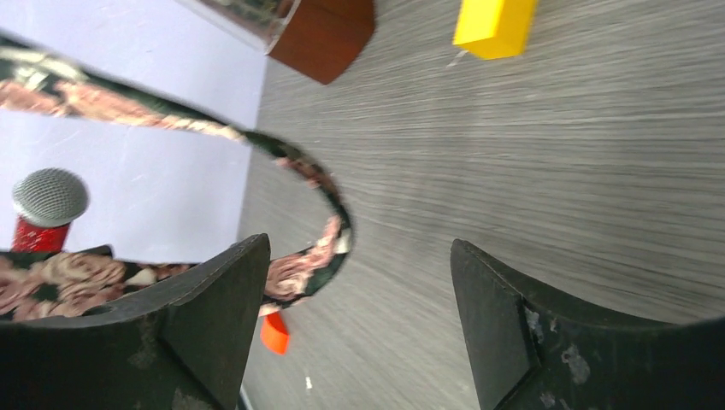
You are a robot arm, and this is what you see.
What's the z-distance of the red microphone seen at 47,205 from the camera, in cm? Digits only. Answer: 31.2
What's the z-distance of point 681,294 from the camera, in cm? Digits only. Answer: 12.0
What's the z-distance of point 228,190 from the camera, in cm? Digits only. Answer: 65.3
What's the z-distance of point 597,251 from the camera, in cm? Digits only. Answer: 14.3
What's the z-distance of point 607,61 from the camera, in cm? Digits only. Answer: 14.9
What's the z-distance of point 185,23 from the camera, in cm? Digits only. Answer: 57.5
